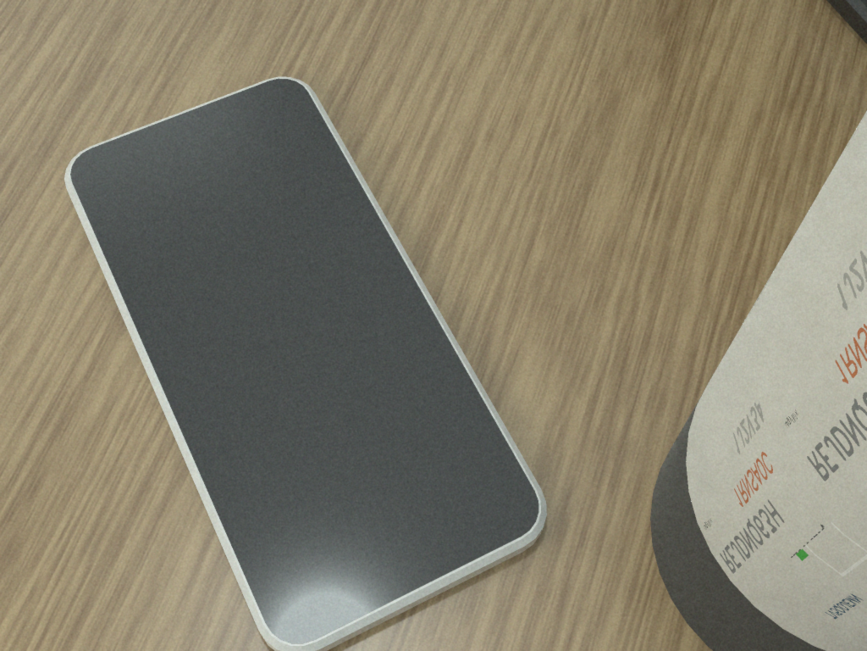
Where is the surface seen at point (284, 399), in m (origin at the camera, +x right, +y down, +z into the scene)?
(-0.036, 0.018, 0.281)

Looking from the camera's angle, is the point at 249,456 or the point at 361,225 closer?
the point at 249,456

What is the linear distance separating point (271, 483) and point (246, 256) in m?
0.06

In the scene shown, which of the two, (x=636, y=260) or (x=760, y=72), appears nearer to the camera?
(x=636, y=260)

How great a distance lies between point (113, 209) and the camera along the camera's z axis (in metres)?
0.30

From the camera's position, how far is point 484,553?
0.870 ft

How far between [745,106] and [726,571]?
15.6 cm

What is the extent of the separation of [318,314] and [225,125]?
0.211ft

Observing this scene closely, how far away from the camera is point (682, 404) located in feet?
0.96

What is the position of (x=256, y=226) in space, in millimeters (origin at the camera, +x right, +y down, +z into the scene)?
(-47, -26, 303)

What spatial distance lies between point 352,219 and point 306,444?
0.209ft

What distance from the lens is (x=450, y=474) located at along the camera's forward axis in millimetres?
274

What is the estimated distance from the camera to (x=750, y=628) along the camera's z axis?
0.24m

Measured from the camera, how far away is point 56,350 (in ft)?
0.97

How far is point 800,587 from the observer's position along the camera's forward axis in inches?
8.21

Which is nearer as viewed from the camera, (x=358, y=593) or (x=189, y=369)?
(x=358, y=593)

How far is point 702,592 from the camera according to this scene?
0.25 metres
